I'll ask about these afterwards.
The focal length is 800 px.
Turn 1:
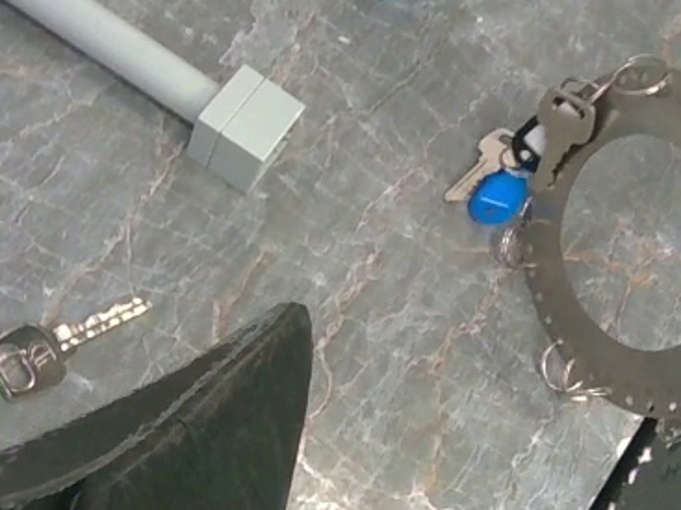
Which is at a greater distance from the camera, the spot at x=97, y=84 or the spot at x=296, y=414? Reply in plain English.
The spot at x=97, y=84 is farther.
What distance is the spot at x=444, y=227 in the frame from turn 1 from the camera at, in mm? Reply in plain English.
Depth: 360 mm.
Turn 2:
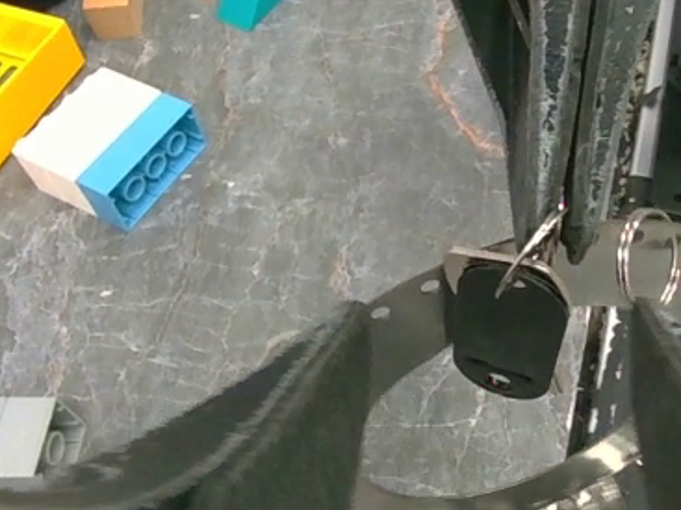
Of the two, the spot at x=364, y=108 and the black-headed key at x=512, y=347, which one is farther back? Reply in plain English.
That's the spot at x=364, y=108.
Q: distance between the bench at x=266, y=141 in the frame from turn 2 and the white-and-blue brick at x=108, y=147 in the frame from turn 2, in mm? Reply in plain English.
approx 78 mm
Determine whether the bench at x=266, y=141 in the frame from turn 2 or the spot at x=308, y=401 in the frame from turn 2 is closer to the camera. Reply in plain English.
The spot at x=308, y=401 in the frame from turn 2 is in front.
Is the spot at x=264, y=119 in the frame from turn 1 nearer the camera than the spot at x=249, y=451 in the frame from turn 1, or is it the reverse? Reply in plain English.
The spot at x=249, y=451 in the frame from turn 1 is closer to the camera.
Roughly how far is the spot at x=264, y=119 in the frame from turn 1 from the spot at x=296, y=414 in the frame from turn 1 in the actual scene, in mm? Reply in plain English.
Looks like 189 mm.
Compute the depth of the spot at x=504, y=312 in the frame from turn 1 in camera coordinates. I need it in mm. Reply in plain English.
I'd estimate 354 mm.
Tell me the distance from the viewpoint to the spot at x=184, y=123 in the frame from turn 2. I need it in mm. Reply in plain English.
434 mm.
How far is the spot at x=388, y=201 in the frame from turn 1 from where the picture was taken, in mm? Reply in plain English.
The spot at x=388, y=201 in the frame from turn 1 sits about 356 mm away.
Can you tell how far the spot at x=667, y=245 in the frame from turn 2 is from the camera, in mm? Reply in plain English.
143 mm.
